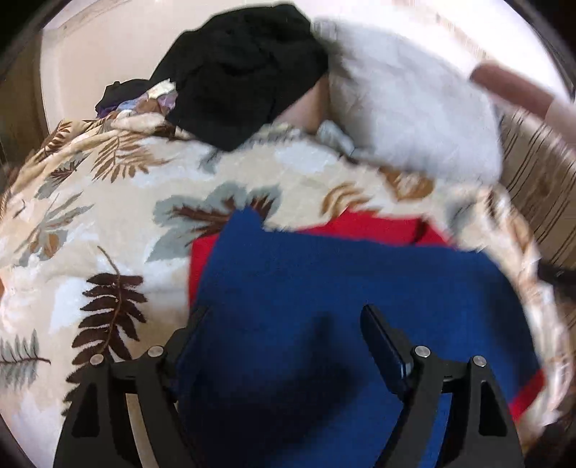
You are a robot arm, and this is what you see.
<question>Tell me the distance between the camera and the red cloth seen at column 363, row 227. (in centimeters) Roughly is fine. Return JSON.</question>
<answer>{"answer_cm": 22}</answer>
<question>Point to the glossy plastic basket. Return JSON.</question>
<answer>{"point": null}</answer>
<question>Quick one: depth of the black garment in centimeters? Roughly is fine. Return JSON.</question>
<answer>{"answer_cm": 30}</answer>
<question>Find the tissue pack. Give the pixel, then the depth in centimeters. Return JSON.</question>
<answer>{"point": null, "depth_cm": null}</answer>
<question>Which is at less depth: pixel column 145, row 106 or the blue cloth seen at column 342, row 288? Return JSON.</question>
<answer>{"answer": "blue cloth seen at column 342, row 288"}</answer>
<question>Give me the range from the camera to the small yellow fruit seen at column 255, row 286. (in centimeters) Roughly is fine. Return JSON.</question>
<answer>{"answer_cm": null}</answer>
